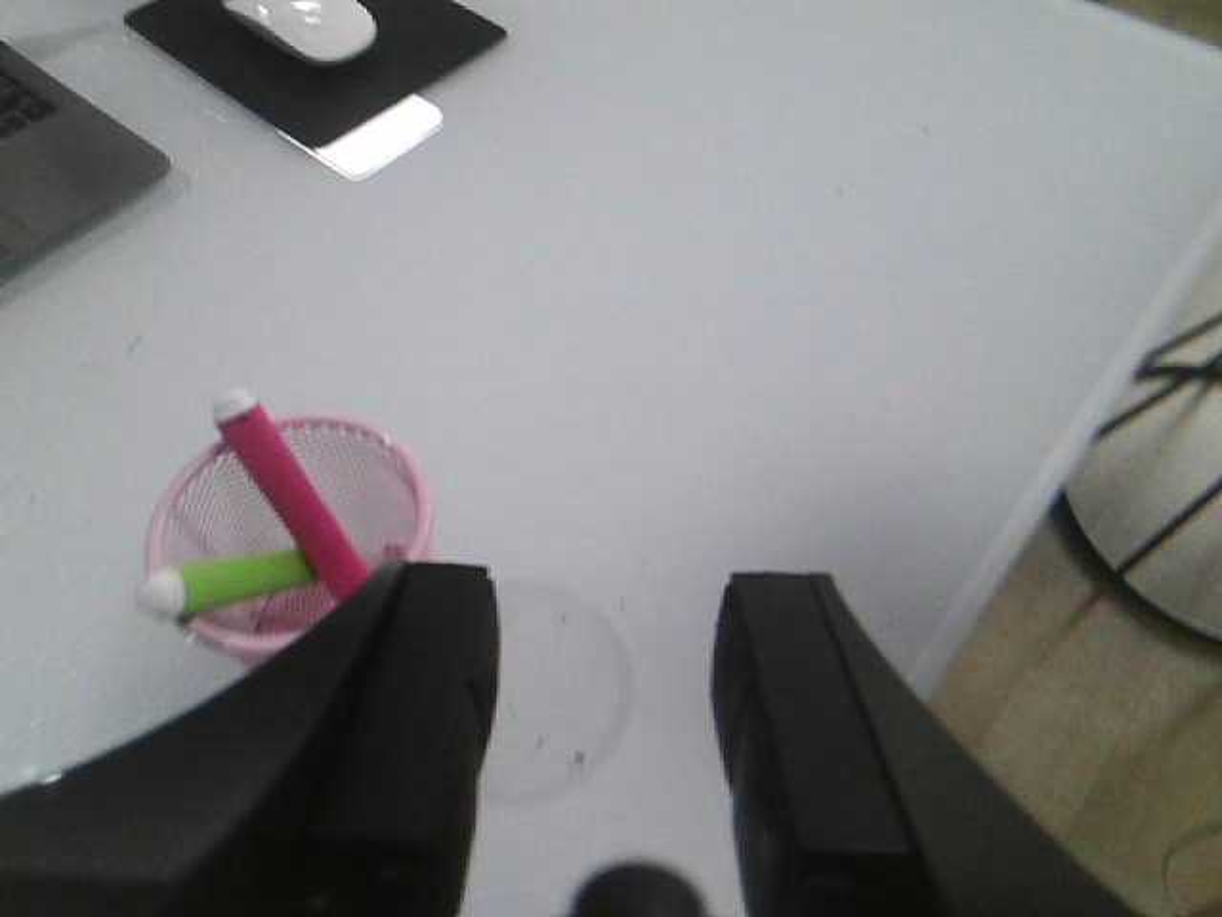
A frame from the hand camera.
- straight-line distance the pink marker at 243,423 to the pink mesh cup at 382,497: 5.5 cm
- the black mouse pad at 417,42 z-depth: 60.1 cm
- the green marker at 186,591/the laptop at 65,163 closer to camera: the green marker
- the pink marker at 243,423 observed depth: 30.0 cm
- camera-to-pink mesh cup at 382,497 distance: 33.2 cm
